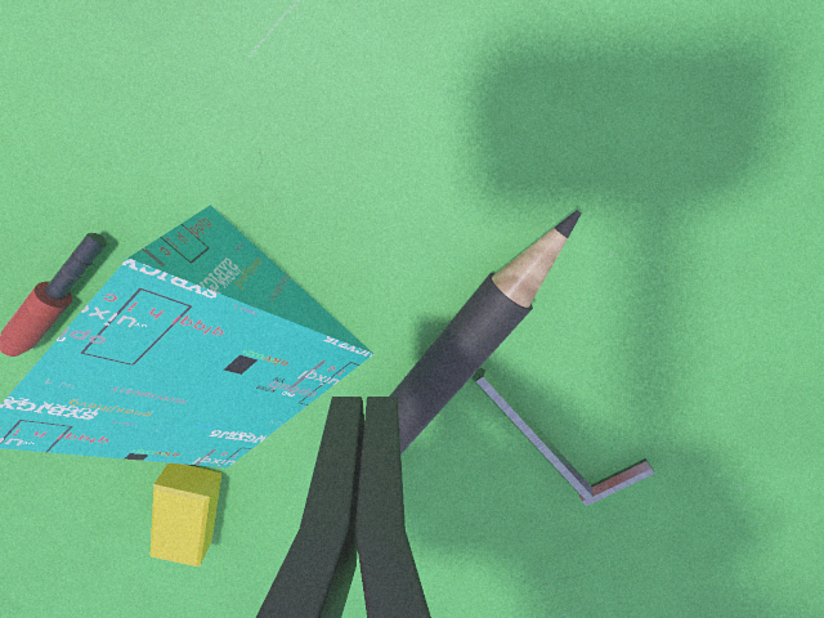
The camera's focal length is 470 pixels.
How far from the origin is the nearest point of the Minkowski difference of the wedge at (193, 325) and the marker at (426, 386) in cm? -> 1.4 cm
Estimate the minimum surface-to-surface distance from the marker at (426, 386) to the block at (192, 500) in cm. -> 5.2 cm
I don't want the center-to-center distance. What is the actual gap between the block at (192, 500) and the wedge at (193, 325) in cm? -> 0.3 cm
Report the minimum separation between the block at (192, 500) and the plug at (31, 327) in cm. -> 6.8 cm
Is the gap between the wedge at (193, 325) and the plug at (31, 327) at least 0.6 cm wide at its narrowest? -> yes
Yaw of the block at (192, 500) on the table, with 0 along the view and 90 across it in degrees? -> 12 deg
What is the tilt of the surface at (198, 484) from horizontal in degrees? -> 90 deg
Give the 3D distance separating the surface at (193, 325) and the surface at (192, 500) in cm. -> 9.9 cm
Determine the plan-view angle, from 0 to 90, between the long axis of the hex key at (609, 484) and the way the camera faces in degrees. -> 44 deg
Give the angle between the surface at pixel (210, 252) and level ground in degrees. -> 90 deg
